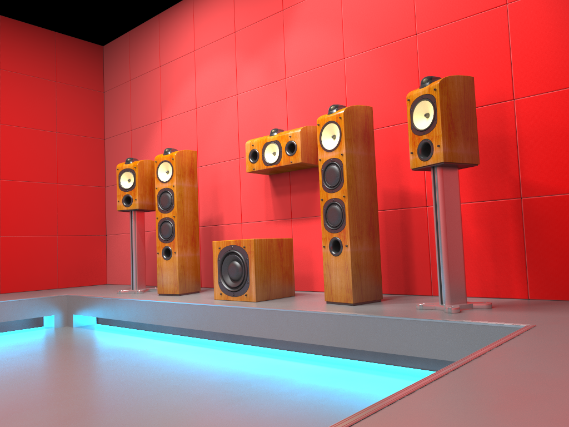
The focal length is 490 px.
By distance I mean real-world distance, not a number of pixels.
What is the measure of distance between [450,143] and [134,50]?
367cm

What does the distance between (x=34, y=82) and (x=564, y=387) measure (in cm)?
493

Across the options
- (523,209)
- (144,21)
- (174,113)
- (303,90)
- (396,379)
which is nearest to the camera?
(396,379)

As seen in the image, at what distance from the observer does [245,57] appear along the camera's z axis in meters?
3.78

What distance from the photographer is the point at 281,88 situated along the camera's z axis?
11.6ft

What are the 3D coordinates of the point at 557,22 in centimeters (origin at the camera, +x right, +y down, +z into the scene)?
(131, -92, 237)

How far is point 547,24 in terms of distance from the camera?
2397 millimetres

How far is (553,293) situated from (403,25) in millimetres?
1688

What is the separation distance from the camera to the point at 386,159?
2.96 metres

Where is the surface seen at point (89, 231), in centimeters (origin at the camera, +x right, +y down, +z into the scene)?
(-195, 18, 494)

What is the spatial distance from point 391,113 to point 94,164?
10.9ft

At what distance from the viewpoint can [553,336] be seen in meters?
1.50

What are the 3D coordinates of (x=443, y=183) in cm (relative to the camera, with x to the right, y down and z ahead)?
(71, -13, 221)

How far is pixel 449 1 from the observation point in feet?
8.94

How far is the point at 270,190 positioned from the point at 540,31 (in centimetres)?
192

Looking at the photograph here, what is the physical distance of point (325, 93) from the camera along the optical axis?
3267 mm

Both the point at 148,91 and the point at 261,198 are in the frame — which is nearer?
the point at 261,198

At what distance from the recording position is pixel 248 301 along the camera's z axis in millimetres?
2831

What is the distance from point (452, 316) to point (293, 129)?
1656 mm

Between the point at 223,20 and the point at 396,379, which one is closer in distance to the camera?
the point at 396,379

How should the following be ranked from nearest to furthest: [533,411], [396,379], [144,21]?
[533,411]
[396,379]
[144,21]

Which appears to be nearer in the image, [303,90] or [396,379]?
[396,379]

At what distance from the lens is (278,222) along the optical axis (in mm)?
3513
